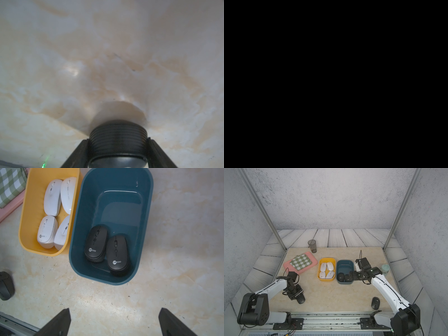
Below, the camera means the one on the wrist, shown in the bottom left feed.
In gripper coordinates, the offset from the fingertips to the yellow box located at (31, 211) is 24.2cm left, 7.5cm up and 22.7cm forward.
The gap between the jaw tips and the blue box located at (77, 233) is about 19.1cm.
